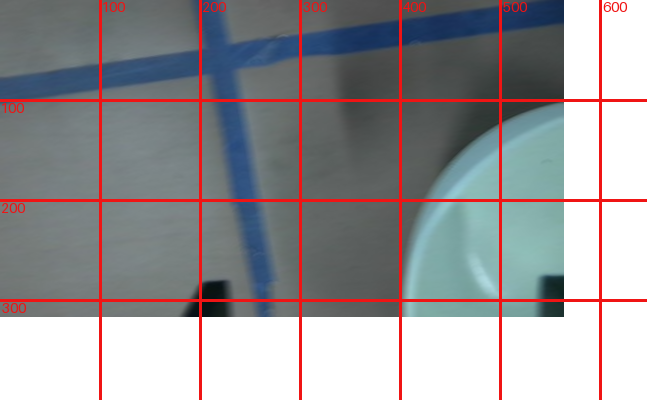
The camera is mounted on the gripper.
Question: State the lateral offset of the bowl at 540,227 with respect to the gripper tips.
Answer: right 71 millimetres

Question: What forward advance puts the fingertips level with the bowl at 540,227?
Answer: 56 millimetres

